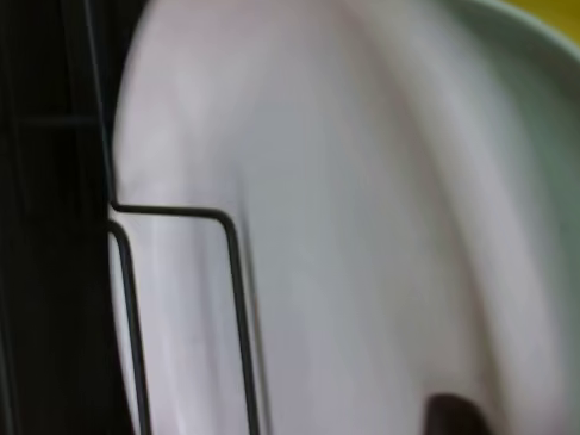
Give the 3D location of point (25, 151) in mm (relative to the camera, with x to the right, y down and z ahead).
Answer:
(-100, -25, 270)

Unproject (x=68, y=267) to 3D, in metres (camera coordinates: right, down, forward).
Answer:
(-0.087, 0.020, 0.279)

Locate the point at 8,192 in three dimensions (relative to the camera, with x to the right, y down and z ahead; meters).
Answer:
(-0.105, -0.009, 0.266)

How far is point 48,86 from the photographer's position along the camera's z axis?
0.904 ft

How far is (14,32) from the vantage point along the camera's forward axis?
0.269 metres

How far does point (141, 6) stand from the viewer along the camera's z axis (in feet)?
0.977

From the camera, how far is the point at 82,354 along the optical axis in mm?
282

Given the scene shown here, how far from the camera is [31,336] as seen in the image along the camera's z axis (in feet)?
0.888

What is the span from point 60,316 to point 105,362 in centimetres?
2.7

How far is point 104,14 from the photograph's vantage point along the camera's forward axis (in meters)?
0.289

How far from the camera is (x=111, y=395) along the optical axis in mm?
289

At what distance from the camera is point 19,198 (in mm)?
269

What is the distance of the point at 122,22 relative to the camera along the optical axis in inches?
11.56

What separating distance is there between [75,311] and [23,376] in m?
0.031
